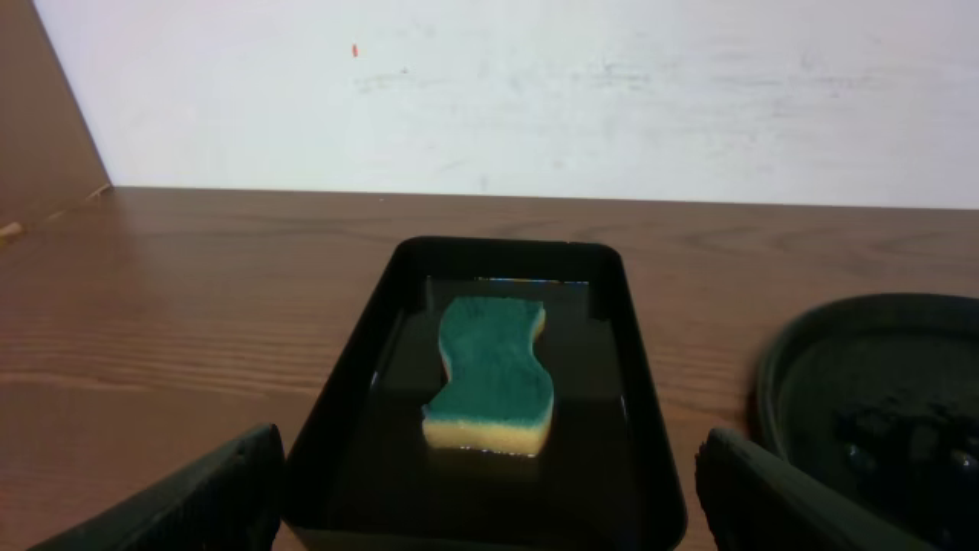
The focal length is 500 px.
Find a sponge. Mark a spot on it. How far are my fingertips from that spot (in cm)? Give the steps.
Where the fingertips would meet: at (489, 451), depth ≈ 9.5 cm
Sponge: at (487, 414), depth ≈ 27.6 cm
Forward = object depth − fingertip depth = 27.6 − 9.5 = 18.1 cm
Right of the fingertips ≈ -0.3 cm
Down from the fingertips ≈ 4.3 cm
Distance = √(forward² + right² + down²) = √(18.1² + (-0.3)² + 4.3²) = 18.6 cm
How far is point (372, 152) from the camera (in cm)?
59.8
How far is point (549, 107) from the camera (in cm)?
55.5
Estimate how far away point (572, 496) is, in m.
0.264
